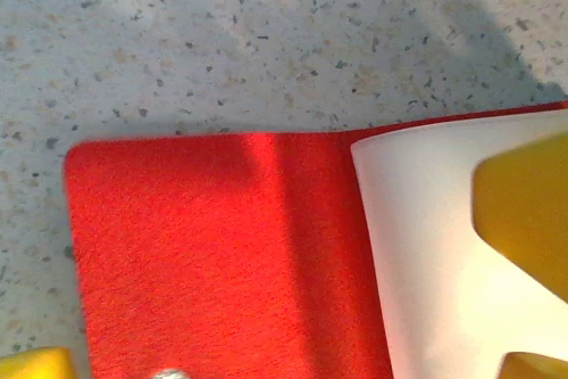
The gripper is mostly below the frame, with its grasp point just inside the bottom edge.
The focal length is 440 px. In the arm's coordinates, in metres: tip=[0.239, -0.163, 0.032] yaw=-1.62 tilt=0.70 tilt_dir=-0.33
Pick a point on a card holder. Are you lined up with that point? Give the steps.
Card holder: pixel (209, 282)
Going straight down, the gripper lands at: (269, 363)
Offset right in the picture ≈ -0.016 m
Offset up in the picture ≈ 0.019 m
Picture right, in the arm's axes = (cos(yaw), sin(yaw)) = (cos(-1.62), sin(-1.62)) = (-0.049, -0.999)
Picture up, in the arm's axes = (-sin(yaw), cos(yaw)) = (0.999, -0.049)
Move = offset right × picture right + offset up × picture up = -0.016 × (-0.049, -0.999) + 0.019 × (0.999, -0.049) = (0.020, 0.015) m
New position = tip + move = (0.239, -0.163) + (0.020, 0.015) = (0.259, -0.148) m
Length of the move = √(0.020² + 0.015²) = 0.025 m
Lined up (within 0.02 m)? 0.025 ≥ 0.02, so no
